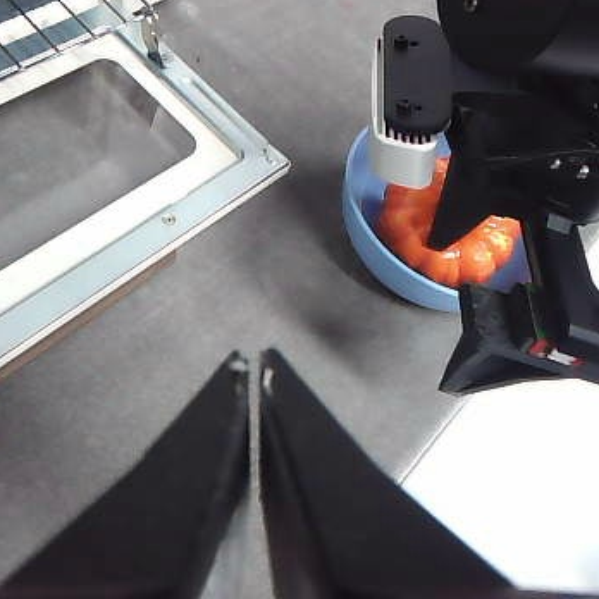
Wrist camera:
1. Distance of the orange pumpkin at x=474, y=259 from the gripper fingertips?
0.334 metres
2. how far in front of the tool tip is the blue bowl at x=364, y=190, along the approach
0.334 metres
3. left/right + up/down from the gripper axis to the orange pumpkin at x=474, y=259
0.124 metres right and 0.122 metres down
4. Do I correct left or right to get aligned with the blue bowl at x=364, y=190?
Right
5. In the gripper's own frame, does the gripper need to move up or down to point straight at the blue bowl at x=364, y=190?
Down
